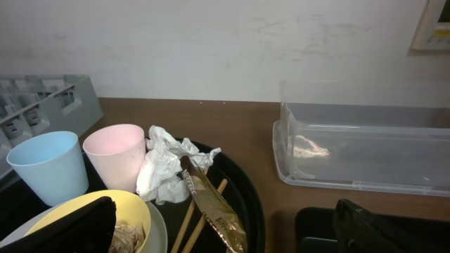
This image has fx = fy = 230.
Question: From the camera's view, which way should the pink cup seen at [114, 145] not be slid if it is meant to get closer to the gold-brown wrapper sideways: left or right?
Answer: left

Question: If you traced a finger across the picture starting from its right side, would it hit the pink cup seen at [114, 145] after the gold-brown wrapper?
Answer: yes

